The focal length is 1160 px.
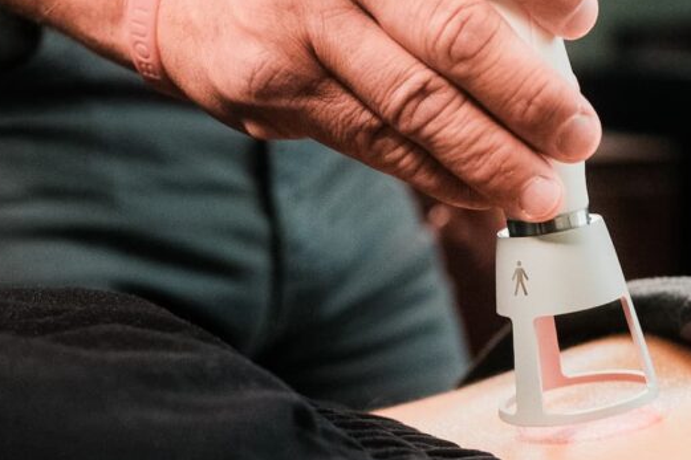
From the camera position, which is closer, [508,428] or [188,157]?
[508,428]

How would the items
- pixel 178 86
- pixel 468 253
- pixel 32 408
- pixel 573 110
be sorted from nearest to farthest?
pixel 32 408
pixel 573 110
pixel 178 86
pixel 468 253

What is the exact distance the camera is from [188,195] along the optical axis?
90 cm

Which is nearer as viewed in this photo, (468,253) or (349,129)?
(349,129)

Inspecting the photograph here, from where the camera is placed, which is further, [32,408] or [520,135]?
[520,135]

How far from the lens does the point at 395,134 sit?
52 centimetres

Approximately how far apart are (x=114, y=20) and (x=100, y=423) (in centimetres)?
29

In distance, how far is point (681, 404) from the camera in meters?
0.51

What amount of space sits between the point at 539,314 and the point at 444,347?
1.99ft

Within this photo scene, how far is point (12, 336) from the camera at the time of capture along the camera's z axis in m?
0.38

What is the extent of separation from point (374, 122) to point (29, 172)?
39cm

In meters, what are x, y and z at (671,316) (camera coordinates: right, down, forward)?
(0.16, 0.04, 0.57)

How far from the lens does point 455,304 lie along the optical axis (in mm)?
1673

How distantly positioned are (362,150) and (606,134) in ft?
7.98

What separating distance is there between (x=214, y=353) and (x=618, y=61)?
9.32 feet

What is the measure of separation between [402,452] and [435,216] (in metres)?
1.15

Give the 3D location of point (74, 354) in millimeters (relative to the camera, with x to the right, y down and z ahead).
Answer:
(-83, 38, 373)

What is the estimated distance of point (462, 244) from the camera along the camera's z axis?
1.62 metres

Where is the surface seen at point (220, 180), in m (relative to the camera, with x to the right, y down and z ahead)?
(-0.10, -0.04, 0.92)

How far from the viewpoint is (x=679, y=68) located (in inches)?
114

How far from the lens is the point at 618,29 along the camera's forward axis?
139 inches

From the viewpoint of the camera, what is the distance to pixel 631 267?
8.15ft

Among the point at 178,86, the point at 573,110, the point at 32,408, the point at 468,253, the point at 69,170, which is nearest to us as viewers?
the point at 32,408
